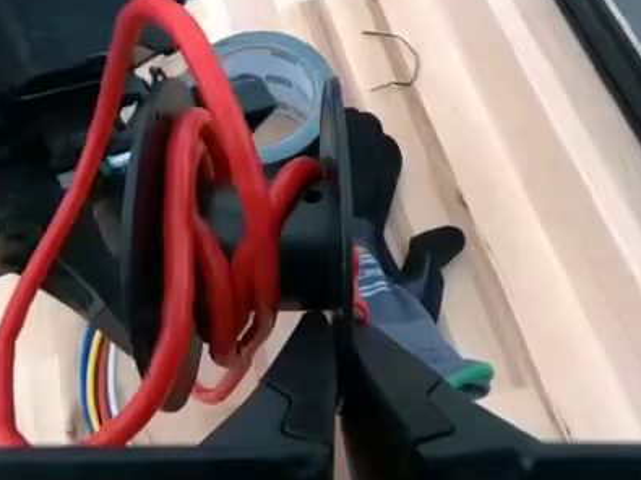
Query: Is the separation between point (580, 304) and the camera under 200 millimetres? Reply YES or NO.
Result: NO
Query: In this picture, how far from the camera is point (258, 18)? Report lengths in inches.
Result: 18.2 inches
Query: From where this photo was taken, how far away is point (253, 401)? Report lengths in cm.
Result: 6.7 centimetres
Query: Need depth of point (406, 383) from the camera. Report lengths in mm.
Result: 73 millimetres
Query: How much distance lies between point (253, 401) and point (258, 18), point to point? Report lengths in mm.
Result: 454 millimetres
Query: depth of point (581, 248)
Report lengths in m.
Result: 0.379 metres
